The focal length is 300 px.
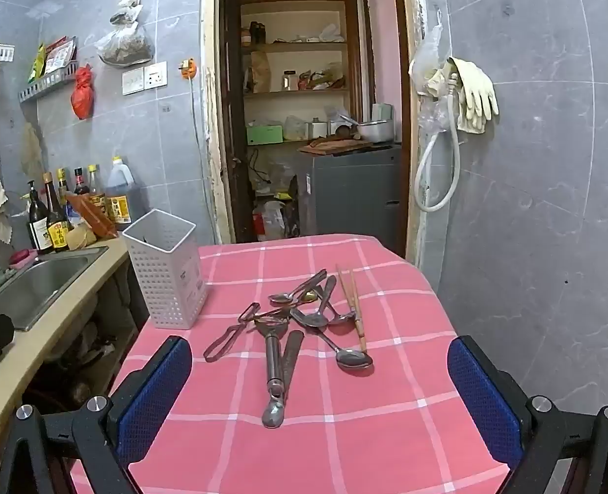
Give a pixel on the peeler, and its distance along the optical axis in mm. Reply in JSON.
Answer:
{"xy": [276, 363], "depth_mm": 344}

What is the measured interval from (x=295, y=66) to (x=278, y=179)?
0.91m

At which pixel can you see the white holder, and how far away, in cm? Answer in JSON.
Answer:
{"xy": [166, 265], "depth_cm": 39.7}

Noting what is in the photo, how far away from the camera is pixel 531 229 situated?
617 millimetres

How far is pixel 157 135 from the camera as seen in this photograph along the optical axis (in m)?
0.89

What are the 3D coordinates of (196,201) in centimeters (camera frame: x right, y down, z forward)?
(-37.1, -15.8, 99.2)

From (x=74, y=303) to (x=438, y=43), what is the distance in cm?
128.0

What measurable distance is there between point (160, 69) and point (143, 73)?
2.61 inches

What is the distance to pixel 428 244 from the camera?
111.5cm

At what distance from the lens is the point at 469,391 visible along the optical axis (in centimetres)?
8.1

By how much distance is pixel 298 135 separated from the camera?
212.9 centimetres

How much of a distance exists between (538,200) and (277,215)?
1.57 meters

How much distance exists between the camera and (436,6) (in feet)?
2.46

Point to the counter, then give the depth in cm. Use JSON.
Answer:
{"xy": [364, 461], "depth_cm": 22.6}

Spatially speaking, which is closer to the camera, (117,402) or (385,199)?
(117,402)

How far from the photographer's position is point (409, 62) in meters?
0.89

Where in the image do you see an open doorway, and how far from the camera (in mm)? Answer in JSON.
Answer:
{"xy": [309, 84], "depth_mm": 2040}

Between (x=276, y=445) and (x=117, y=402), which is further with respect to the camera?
(x=276, y=445)

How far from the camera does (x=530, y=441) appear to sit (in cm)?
4.6

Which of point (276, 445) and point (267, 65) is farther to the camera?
point (267, 65)

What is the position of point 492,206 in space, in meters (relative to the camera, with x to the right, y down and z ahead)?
(0.567, -0.126, 0.779)
